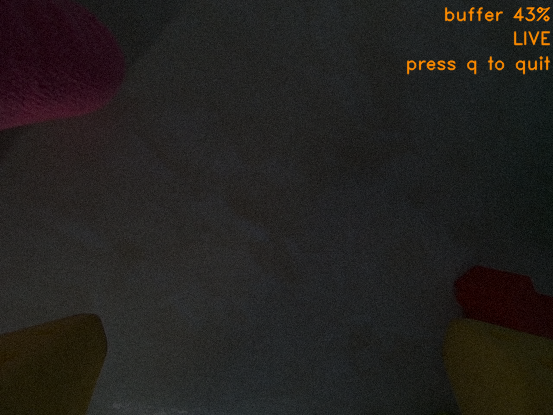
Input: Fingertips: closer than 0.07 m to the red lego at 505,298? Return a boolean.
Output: False
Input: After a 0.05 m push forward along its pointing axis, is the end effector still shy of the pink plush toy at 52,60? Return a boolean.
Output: False
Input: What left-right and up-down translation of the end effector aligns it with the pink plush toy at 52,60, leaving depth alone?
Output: 0.056 m to the left / 0.069 m up
